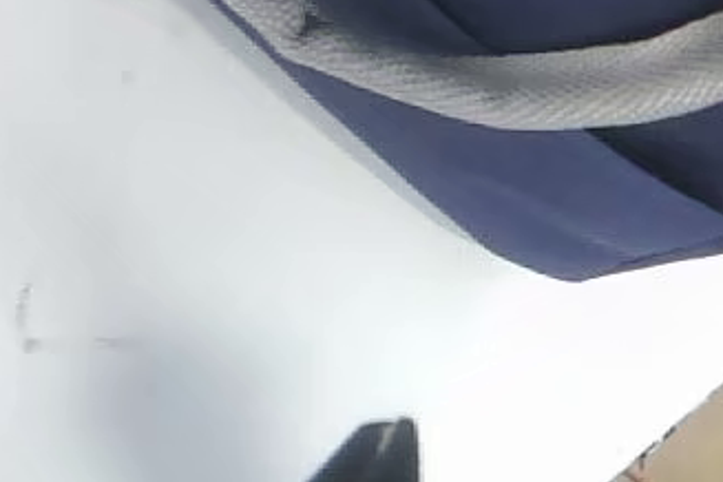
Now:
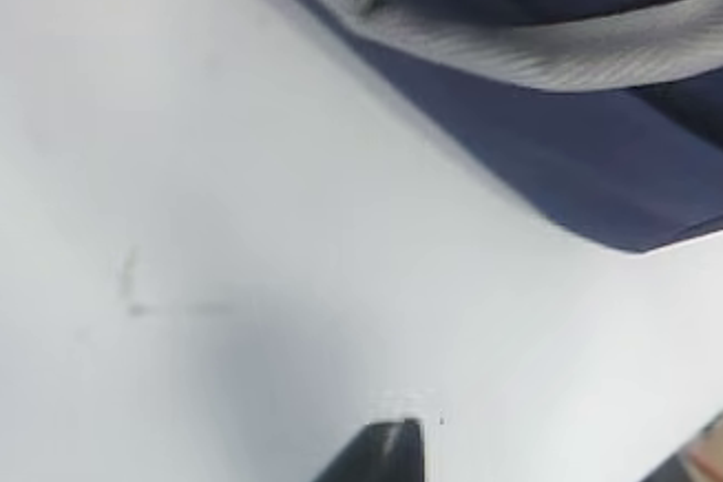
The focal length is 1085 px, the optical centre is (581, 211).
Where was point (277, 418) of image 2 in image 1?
[187, 458]
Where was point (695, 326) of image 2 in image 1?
[630, 353]
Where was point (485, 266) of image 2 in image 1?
[414, 292]
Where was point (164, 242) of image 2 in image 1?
[64, 268]
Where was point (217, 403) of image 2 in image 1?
[121, 442]
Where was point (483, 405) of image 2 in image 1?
hidden
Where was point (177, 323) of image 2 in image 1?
[77, 357]
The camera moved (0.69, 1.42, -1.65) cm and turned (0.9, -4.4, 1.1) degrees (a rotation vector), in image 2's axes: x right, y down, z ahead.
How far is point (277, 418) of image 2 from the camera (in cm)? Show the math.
Same point in image 1: (187, 458)
Lens distortion: small
Without the rotation = (187, 458) rotated by (-0.9, 4.4, -1.1) degrees = (282, 476)
Disparity in y = 476 − 418 = 58 px
Pixels from centre = 476 − 211 = 265 px
Depth = (focal length × move down − pixels from centre × move ahead) / disparity = (1085 × 1.42 − 265 × (-1.65)) / 58 = (1540.7 − (-437.25)) / 58 = 1977.95 / 58 = 34.1 cm
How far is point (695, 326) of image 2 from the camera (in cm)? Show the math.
Same point in image 1: (630, 353)
Lens distortion: small
Without the rotation = (630, 353) rotated by (-0.9, 4.4, -1.1) degrees = (717, 370)
Disparity in y = 370 − 326 = 44 px
Pixels from centre = 370 − 211 = 159 px
Depth = (focal length × move down − pixels from centre × move ahead) / disparity = (1085 × 1.42 − 159 × (-1.65)) / 44 = (1540.7 − (-262.35)) / 44 = 1803.05 / 44 = 41.0 cm
